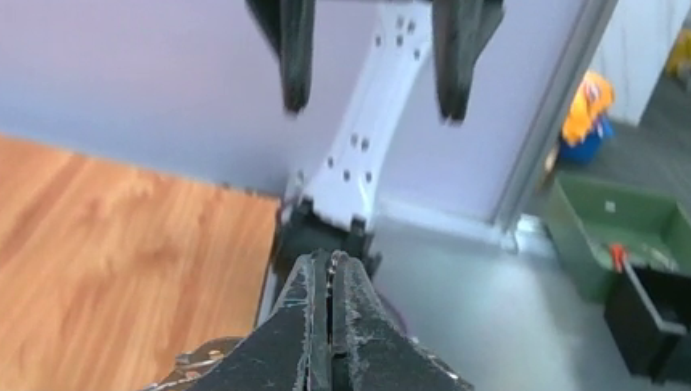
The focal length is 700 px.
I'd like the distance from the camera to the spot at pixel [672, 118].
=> 432.3 centimeters
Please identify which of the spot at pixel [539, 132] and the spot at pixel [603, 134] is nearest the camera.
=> the spot at pixel [539, 132]
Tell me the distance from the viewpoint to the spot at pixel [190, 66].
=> 86.1 centimeters
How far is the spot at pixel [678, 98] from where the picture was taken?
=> 471.7 centimeters
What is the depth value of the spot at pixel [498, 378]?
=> 69.8 centimeters
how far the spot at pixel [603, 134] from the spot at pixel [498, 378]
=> 305.0 centimeters
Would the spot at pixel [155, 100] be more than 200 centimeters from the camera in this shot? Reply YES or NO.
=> NO
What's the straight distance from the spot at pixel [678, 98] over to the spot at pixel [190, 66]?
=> 459.4 centimeters
